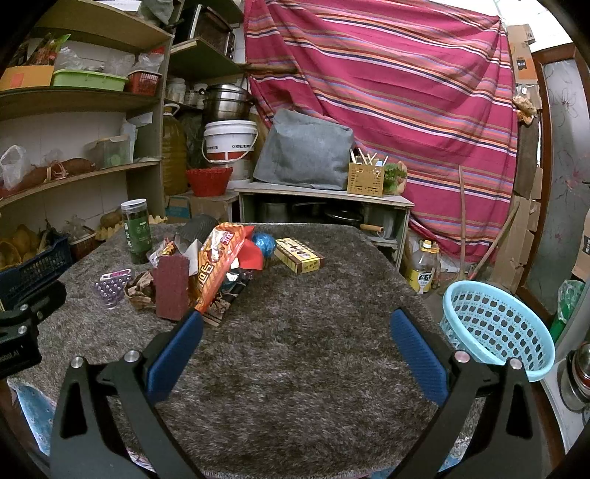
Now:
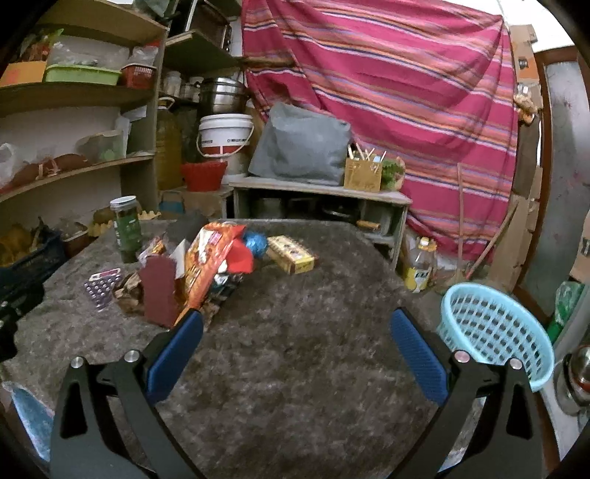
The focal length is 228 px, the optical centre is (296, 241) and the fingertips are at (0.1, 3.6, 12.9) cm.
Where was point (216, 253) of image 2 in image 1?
[228, 251]
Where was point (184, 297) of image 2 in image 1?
[197, 293]
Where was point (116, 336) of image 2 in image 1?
[128, 332]
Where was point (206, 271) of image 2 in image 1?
[219, 267]
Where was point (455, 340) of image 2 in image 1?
[457, 335]
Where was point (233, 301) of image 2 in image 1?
[242, 298]
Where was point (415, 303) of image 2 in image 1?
[417, 298]
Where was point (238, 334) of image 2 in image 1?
[249, 328]
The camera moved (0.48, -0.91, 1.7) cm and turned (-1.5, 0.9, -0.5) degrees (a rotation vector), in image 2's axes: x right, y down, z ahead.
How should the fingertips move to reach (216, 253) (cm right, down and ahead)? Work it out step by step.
Same point in image 1: (228, 251)
Lens distortion: small
Without the rotation = (228, 251) rotated by (1.5, -0.9, 0.5) degrees = (224, 244)
Disparity in y = 244 − 253 = -9 px, too small to triangulate
Depth ≈ 24.6 cm
Right of the camera ≈ -9.0 cm
Down from the camera ≈ 1.4 cm
Offset = (right, down, depth) − fingertips = (-9.0, 1.4, 24.6) − (0.1, 3.6, 12.9) = (-9.1, -2.2, 11.7) cm
Between the fingers? no
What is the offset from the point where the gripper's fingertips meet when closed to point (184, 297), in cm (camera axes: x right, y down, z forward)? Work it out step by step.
Same point in image 1: (197, 293)
Lens distortion: too large to triangulate
Depth ≈ 23.6 cm
Right of the camera ≈ -12.9 cm
Down from the camera ≈ 6.4 cm
Offset = (right, down, depth) − fingertips = (-12.9, 6.4, 23.6) − (0.1, 3.6, 12.9) = (-13.0, 2.8, 10.7) cm
Between the fingers? no
